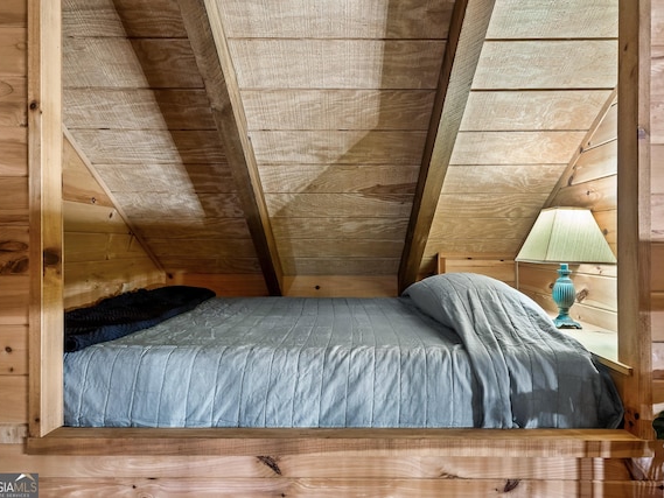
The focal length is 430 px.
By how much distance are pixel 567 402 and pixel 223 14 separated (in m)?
1.64

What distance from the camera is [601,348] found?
131 cm

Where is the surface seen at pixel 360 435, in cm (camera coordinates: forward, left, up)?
(112, -7, -48)

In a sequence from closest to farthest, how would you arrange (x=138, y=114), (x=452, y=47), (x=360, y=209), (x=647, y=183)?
(x=647, y=183) → (x=452, y=47) → (x=138, y=114) → (x=360, y=209)

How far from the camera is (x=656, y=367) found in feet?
3.51

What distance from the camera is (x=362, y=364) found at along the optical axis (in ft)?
3.92

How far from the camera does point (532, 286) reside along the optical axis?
2.45 metres

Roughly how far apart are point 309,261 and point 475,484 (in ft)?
5.84

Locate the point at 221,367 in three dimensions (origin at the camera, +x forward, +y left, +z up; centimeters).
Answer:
(120, 30, -33)

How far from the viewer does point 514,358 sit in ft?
3.88

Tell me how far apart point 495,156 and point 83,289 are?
2088mm

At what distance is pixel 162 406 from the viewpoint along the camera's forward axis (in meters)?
1.18

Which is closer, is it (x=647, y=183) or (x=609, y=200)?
(x=647, y=183)

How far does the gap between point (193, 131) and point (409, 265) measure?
4.53 feet

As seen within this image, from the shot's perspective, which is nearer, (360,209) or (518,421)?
(518,421)

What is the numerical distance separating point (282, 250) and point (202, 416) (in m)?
1.53

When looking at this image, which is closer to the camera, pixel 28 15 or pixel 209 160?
pixel 28 15

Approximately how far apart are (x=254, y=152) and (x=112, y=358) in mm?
1132

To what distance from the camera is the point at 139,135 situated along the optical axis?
6.57ft

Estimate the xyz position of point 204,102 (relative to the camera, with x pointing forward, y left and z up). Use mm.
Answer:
(1844, 538, 623)

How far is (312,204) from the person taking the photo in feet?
7.53

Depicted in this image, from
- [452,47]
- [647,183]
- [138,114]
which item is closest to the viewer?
[647,183]

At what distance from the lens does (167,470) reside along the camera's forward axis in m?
1.14
